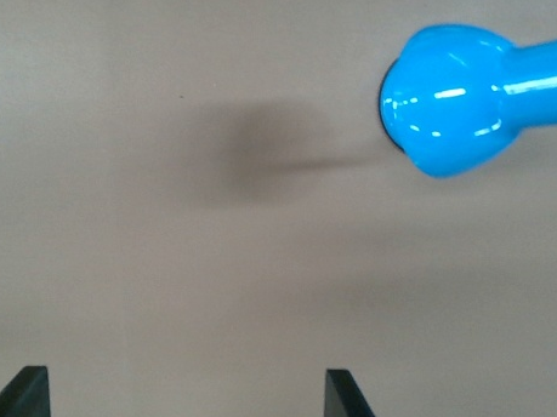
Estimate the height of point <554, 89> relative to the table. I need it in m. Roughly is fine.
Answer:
Around 0.30 m
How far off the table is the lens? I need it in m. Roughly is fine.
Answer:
Around 0.57 m
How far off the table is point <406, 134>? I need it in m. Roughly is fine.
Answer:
Around 0.23 m
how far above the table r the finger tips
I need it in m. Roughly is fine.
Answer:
Around 0.42 m
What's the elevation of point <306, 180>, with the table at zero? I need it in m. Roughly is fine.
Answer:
Around 0.00 m
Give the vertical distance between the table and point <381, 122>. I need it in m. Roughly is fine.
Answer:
Around 0.00 m
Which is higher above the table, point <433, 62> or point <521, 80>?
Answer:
Point <521, 80>
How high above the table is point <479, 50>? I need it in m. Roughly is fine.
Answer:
Around 0.26 m
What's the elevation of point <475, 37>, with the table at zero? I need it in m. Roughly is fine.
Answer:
Around 0.25 m
